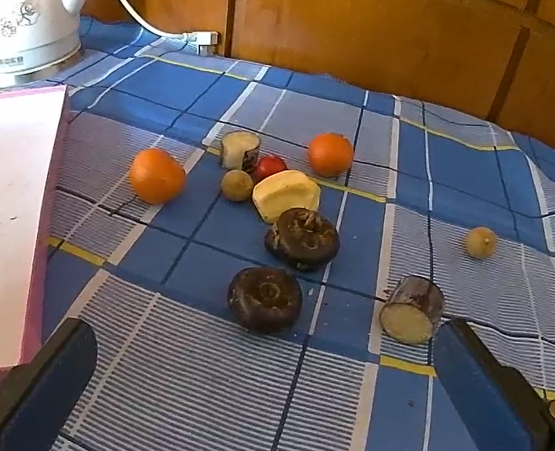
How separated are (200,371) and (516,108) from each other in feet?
1.71

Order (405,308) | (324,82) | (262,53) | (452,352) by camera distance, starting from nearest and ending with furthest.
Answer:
(452,352) < (405,308) < (324,82) < (262,53)

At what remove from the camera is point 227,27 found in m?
0.52

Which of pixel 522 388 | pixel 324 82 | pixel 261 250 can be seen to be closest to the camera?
pixel 522 388

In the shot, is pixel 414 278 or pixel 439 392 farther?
pixel 414 278

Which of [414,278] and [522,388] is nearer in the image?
[522,388]

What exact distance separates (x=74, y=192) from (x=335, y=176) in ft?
0.71

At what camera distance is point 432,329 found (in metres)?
0.23

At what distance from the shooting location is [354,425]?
196 mm

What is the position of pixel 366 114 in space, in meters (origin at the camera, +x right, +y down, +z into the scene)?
(0.101, -0.123, 0.443)

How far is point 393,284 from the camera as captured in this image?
10.86 inches

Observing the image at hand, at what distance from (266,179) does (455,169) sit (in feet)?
0.70

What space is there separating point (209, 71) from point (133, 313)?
1.122 feet

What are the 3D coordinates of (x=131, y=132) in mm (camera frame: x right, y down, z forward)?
(-134, -84, 354)

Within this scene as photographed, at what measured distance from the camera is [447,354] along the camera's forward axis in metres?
0.10

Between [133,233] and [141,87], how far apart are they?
0.22 m

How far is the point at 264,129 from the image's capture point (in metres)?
0.39

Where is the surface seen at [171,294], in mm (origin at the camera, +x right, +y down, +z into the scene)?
(-64, 42, 241)

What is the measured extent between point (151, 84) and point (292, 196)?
0.24m

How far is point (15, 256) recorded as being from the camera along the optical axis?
23.0 centimetres

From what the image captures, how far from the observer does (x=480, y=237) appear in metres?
0.30

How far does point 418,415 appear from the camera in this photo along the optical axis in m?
0.20

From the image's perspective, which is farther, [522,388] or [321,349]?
[321,349]
